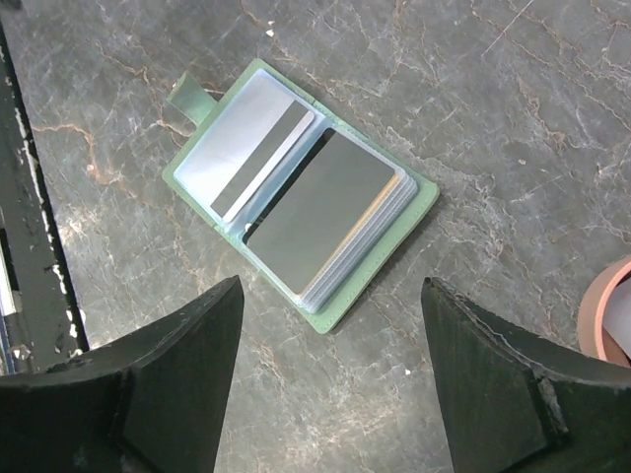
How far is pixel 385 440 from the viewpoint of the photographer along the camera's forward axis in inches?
8.83

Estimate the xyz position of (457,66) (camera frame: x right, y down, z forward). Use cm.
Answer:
(8.3, -9.9, 24.5)

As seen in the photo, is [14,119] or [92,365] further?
[14,119]

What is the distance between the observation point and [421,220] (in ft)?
0.78

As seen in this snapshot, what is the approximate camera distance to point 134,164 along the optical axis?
313mm

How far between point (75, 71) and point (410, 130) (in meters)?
0.28

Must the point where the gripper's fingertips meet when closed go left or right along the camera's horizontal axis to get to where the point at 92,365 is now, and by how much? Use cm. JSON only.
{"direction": "left", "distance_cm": 4.5}

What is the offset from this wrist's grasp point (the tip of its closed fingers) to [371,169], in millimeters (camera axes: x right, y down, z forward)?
(25, -53, 82)

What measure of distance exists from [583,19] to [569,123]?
6.1 centimetres

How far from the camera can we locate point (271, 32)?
0.958ft

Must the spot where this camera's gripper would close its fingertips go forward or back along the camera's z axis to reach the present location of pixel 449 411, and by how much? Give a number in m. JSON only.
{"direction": "back", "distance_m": 0.036}

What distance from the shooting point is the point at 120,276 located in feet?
0.98

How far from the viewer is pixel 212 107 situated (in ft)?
0.97

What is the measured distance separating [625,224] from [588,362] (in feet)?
0.55

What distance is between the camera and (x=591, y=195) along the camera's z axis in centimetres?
21.0

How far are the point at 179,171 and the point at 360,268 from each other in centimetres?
14.0

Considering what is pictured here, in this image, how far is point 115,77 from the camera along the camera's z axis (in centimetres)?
33.3

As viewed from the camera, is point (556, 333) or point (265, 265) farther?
point (265, 265)

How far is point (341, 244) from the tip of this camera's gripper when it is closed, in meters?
0.08

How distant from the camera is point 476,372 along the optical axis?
9.1 centimetres

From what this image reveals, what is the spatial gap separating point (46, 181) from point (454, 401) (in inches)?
13.61

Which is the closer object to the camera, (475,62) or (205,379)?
(205,379)

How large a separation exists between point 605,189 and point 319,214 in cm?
14.8

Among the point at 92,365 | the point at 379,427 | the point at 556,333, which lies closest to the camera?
the point at 92,365

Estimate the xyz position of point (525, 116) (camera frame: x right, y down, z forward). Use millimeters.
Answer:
(115, -66, 227)

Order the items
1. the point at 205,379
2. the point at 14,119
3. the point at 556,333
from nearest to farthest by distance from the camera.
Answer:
the point at 205,379 < the point at 556,333 < the point at 14,119

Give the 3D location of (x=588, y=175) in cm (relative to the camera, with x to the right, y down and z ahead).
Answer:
(14.1, -3.1, 21.2)
